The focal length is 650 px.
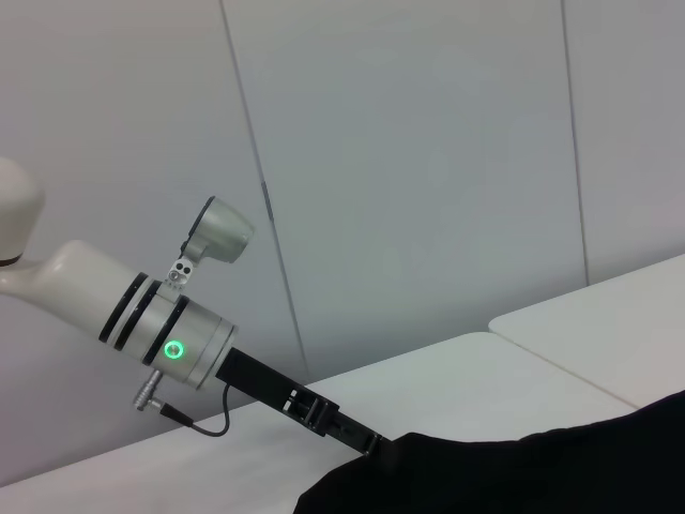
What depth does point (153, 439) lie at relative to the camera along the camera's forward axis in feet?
2.285

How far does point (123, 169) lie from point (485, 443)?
46.3 centimetres

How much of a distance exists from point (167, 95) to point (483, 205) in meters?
0.402

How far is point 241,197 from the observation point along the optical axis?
745mm

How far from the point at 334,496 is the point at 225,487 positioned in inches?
4.46

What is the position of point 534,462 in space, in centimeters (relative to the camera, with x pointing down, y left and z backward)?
(16.0, -14.7, -51.7)

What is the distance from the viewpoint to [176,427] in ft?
2.508

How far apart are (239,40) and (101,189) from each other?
0.218 m

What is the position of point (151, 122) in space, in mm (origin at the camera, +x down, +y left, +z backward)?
(-146, 211, -698)

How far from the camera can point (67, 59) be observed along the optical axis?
0.662 metres

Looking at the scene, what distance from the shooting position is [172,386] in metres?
0.763

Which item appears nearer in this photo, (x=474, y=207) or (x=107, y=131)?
(x=107, y=131)

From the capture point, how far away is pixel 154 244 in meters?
0.733

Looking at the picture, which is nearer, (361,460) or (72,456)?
(361,460)

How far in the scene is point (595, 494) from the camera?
0.465m

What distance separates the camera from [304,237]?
77.8 centimetres

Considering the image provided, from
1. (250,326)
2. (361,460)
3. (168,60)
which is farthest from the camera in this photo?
(250,326)

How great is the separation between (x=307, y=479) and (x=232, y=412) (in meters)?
0.179

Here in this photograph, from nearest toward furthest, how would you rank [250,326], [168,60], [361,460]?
[361,460]
[168,60]
[250,326]

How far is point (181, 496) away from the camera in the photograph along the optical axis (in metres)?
0.578

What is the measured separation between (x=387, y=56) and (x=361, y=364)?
0.382 meters

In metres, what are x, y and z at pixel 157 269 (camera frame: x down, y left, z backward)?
(0.011, 0.217, -0.741)

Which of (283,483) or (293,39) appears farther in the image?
(293,39)
